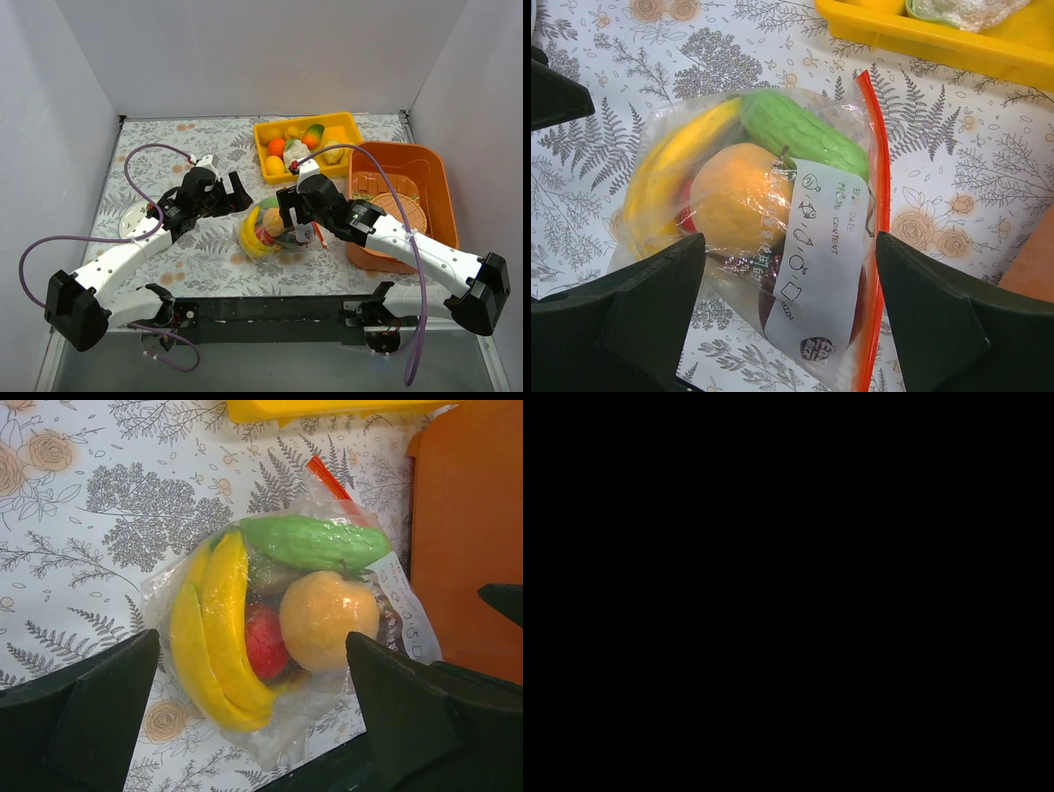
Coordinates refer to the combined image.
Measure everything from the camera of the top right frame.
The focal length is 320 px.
### How wide does the hand have to open to take the white label near (790,269) (inches)?
I'd put it at 1.9 inches.

### Roughly how long would you say the white label near (790,269) is (inches)?
It measures roughly 4.9 inches.

### I'd like the distance from the camera to the white label near (790,269). (Unit: inches)
The camera is 7.5 inches from the white label near (790,269).

